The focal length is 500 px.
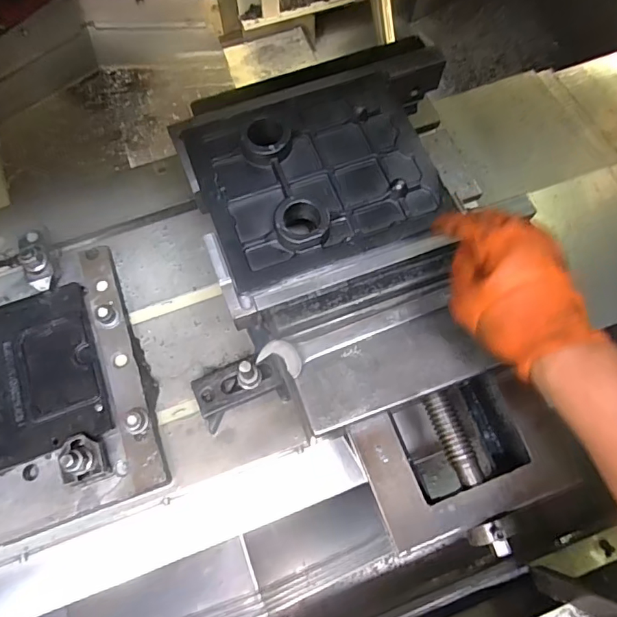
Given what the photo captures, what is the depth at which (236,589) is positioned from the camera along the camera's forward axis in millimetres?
826

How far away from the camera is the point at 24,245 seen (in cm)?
69.2

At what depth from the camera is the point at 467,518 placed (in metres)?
0.511

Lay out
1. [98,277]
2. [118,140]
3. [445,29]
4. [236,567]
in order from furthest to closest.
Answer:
[445,29], [118,140], [236,567], [98,277]

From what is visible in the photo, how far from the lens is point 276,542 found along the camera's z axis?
84.5 cm

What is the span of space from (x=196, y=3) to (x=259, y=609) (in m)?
1.406

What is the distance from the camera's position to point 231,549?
835 mm

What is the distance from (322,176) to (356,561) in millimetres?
679

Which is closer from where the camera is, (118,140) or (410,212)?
(410,212)

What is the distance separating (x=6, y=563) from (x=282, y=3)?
1451 mm

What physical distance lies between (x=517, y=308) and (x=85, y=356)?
1.774ft

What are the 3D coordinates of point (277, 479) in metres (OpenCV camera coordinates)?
(-0.046, 0.261, 0.756)

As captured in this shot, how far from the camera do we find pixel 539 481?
536 millimetres

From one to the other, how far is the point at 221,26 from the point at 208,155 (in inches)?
40.29

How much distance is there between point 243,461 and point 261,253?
299 mm

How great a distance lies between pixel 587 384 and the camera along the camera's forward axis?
331 millimetres

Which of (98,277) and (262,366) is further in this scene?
(98,277)

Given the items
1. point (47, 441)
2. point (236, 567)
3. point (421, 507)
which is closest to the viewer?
point (421, 507)

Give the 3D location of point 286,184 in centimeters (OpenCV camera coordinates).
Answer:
(-2.3, -13.4, 53.9)

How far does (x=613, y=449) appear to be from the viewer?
32.1 cm

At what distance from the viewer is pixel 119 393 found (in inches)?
25.69

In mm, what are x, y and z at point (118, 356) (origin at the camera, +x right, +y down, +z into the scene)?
(-254, 64, 665)

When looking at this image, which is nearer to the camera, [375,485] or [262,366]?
[375,485]
